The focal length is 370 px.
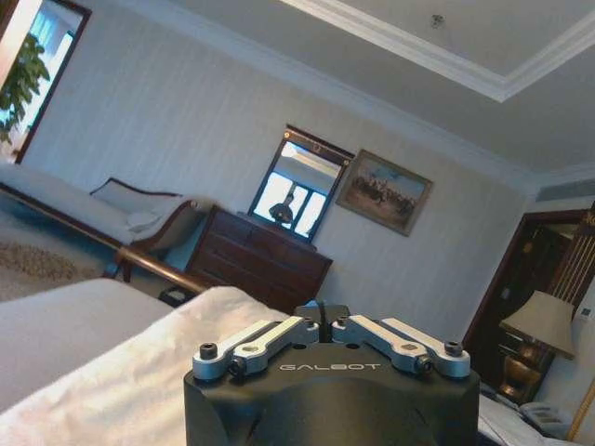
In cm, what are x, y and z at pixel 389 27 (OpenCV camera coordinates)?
(64.0, -142.6, 258.9)

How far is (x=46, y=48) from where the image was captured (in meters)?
4.223

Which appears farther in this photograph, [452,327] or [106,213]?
[452,327]

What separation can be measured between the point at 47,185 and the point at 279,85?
7.543 feet

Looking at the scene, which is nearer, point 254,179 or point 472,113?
point 472,113

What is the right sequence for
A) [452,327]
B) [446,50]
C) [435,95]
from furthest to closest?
[452,327] → [435,95] → [446,50]

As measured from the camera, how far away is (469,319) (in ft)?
12.050

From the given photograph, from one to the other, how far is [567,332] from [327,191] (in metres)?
2.228

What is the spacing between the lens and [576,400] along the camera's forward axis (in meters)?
2.164

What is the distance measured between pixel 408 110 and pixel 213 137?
1954 mm

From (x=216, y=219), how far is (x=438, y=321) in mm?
2399

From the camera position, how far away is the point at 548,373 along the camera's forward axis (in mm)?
2456

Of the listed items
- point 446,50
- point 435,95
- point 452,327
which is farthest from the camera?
point 452,327

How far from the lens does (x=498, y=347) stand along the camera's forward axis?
3382 mm

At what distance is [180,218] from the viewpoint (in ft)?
10.042

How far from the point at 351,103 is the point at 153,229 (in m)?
2.245

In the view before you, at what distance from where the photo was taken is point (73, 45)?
3733 mm

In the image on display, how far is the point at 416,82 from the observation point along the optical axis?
9.729 feet

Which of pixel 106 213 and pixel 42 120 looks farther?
pixel 42 120

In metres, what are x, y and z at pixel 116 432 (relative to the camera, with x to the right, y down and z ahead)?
(-0.286, 0.321, 0.570)

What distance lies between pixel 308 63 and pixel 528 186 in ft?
8.254

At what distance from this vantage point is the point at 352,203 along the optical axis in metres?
3.692

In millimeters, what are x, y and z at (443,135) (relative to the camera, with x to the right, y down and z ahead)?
(1454, -931, 3668)
